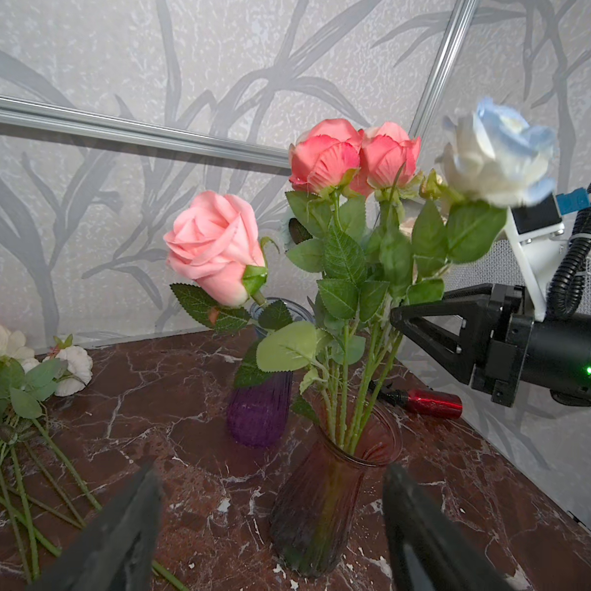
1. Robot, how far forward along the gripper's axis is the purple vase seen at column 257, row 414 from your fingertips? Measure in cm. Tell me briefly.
32.5 cm in the pointing direction.
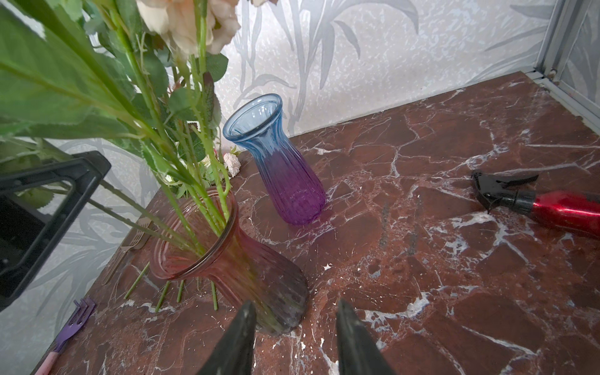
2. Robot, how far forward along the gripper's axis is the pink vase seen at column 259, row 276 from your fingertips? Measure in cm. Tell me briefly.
11.8 cm in the pointing direction.
